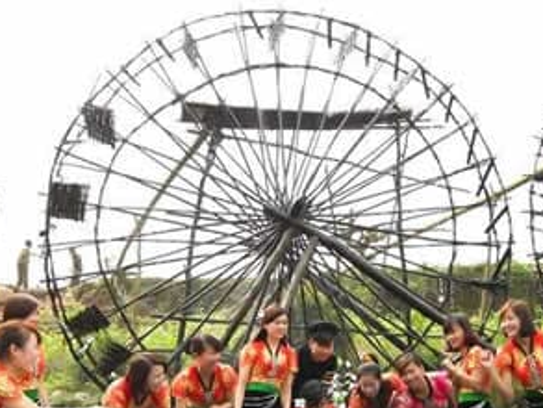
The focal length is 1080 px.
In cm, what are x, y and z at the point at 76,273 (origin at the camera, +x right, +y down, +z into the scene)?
(-281, 101, 1564)

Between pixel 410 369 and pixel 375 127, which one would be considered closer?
pixel 410 369

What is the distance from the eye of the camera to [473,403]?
9017mm

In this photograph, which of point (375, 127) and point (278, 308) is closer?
point (278, 308)

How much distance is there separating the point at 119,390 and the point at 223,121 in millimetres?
7908

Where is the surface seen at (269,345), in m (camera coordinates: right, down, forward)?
(-0.02, 1.21, 9.15)

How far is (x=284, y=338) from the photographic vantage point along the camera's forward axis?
9.26 meters

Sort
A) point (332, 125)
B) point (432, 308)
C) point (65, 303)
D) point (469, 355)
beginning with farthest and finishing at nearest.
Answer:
point (65, 303) → point (332, 125) → point (432, 308) → point (469, 355)

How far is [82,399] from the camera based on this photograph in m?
17.1

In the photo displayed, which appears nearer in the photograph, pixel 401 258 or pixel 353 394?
pixel 353 394

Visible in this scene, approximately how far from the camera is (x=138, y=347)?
1595 centimetres

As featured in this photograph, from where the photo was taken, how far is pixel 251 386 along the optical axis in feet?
30.2

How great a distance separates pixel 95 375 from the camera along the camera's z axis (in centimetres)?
1547

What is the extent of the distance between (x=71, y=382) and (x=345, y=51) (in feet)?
24.0

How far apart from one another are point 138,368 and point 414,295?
252 inches

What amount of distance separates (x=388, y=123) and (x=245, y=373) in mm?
7819

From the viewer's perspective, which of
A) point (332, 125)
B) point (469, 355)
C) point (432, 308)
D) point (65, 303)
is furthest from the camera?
point (65, 303)

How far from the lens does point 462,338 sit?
8727mm

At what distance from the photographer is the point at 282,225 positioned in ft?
48.3

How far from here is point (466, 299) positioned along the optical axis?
2425cm

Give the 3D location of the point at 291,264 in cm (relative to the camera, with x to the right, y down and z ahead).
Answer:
(28, 83, 1481)

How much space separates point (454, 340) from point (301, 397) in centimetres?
156

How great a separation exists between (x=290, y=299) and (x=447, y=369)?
472cm
